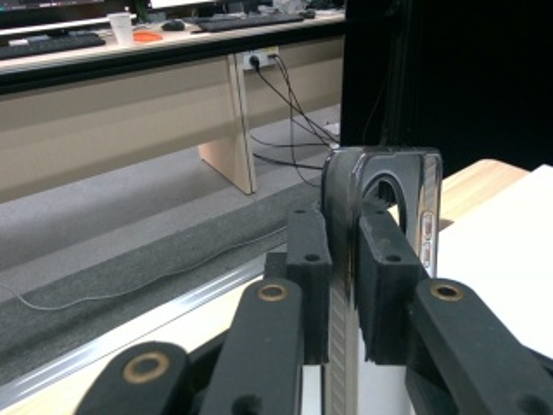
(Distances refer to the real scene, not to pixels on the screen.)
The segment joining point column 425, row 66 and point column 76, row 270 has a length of 5 feet.
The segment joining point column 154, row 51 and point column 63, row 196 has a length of 5 feet.
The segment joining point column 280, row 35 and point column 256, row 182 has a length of 3 feet.
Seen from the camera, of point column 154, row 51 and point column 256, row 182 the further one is point column 256, row 182.
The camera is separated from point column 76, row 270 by 5 feet.
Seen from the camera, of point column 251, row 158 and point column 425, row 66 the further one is point column 251, row 158.
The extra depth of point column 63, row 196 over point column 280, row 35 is 3 feet.
